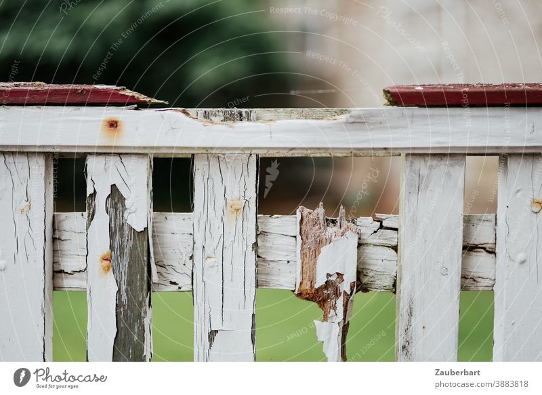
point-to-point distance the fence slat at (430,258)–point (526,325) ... 16.1 centimeters
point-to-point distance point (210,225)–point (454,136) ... 33.9 centimeters
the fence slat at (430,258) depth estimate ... 100.0 centimeters
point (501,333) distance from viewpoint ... 101.5 centimeters
